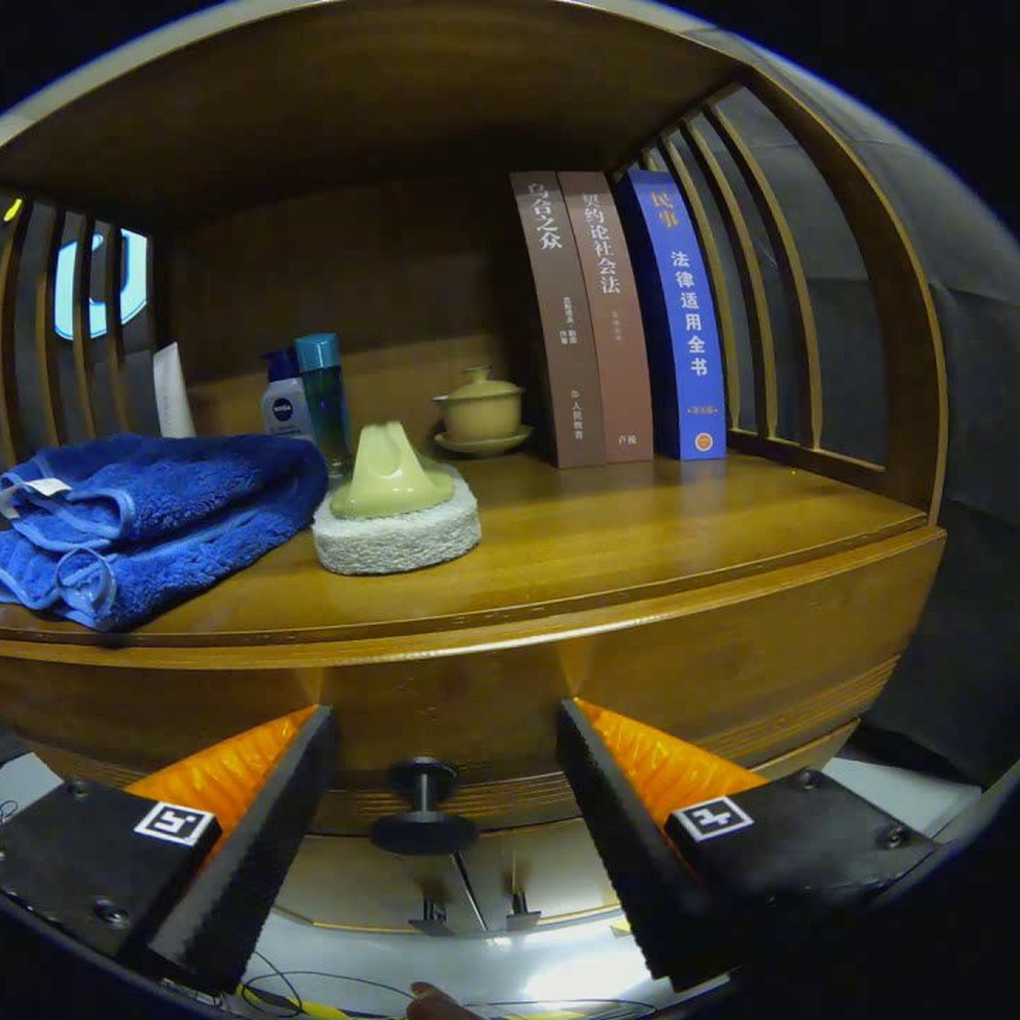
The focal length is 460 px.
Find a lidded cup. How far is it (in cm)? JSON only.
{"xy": [479, 408], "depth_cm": 35.8}
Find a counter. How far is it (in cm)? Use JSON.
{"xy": [663, 540], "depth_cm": 17.5}
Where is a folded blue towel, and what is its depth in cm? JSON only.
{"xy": [145, 523], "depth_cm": 16.6}
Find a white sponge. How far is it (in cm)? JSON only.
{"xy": [397, 540], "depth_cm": 17.6}
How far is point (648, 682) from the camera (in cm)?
13.1
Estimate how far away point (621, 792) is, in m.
0.080
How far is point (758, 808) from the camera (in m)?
0.056
